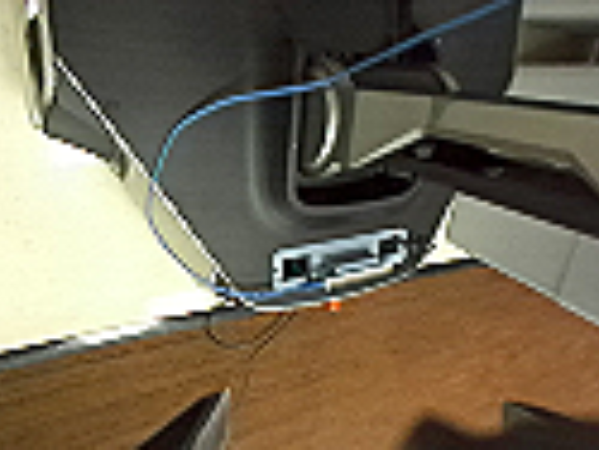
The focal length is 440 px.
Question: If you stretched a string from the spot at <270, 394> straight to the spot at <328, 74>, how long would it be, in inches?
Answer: Close to 34.6 inches.

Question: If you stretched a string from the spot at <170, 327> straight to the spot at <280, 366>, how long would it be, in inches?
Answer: Close to 12.8 inches.

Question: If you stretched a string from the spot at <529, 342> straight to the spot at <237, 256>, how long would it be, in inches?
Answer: Close to 64.4 inches.

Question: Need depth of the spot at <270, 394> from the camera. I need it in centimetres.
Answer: About 108.3 centimetres from the camera.

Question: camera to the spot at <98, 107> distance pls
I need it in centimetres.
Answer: Roughly 39.6 centimetres.

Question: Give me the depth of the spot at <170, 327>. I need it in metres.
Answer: About 0.866 metres from the camera.

